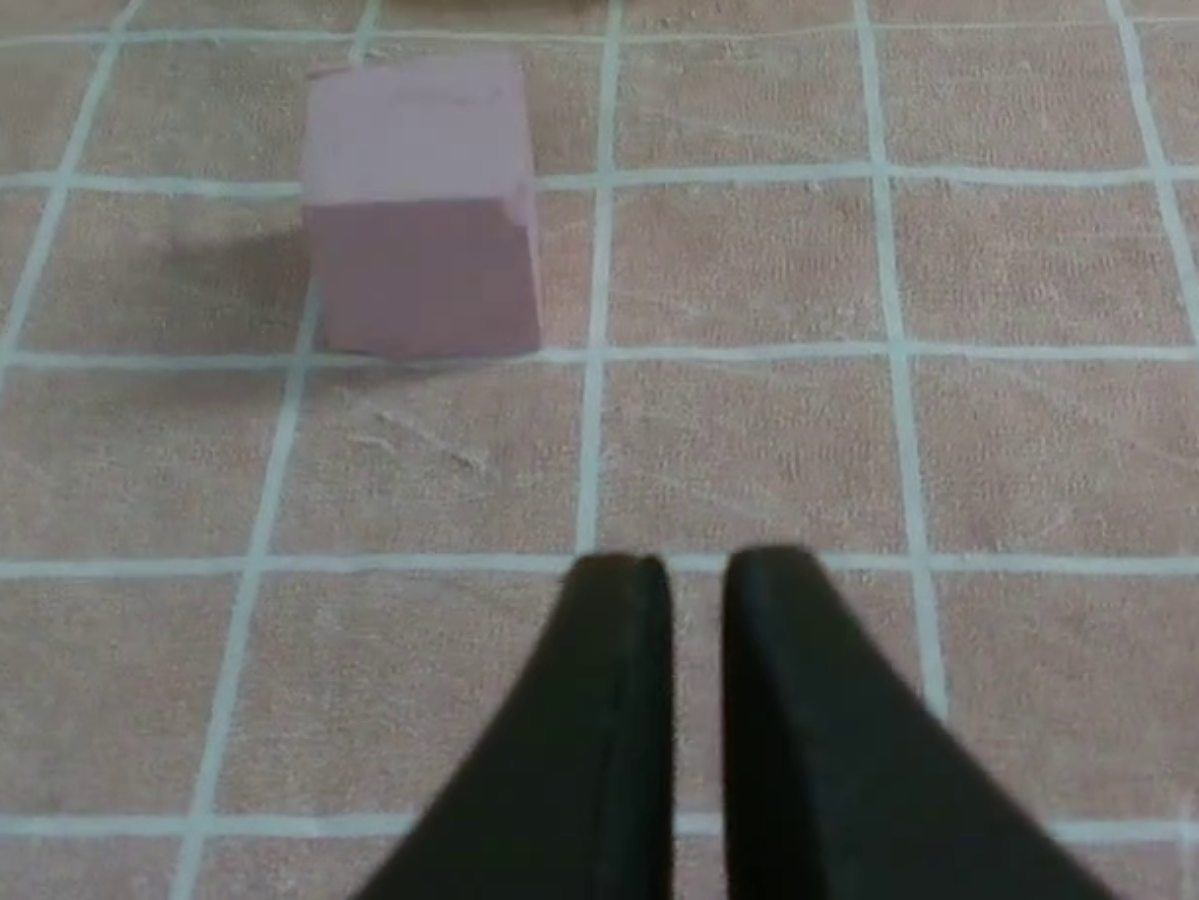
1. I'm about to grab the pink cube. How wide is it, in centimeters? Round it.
3 cm
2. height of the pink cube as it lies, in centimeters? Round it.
4 cm
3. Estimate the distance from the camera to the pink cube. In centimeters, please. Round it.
26 cm
